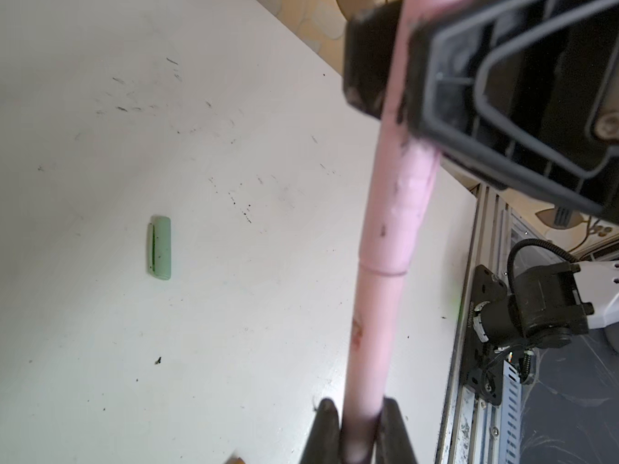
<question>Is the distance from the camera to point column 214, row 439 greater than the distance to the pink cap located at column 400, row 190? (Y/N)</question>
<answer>Y</answer>
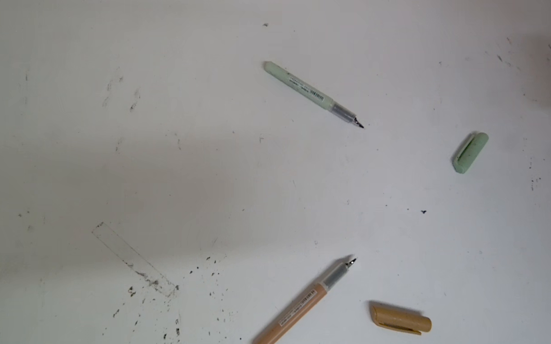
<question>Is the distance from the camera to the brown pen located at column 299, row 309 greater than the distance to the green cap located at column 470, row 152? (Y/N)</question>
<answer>N</answer>
